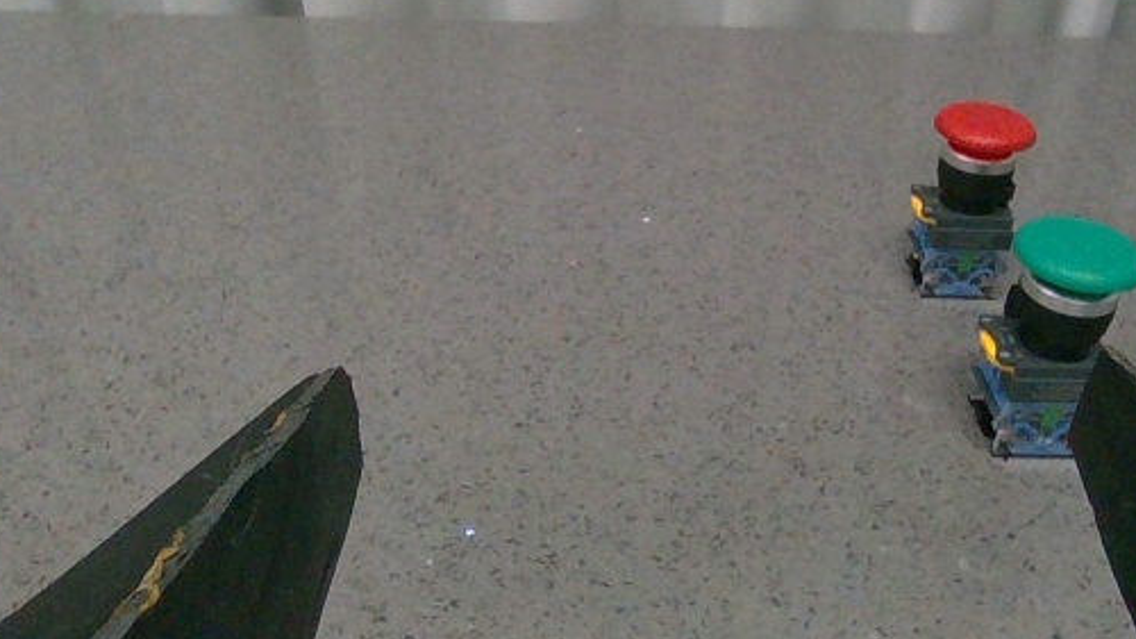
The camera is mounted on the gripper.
### After turning this image 90 degrees to the left, is the green-capped button at (1078,255) in the bottom or top half?
Top

### With pixel columns counted from the left edge, is the green-capped button at (1078,255)'s column minus the centre column negative or positive?
Positive

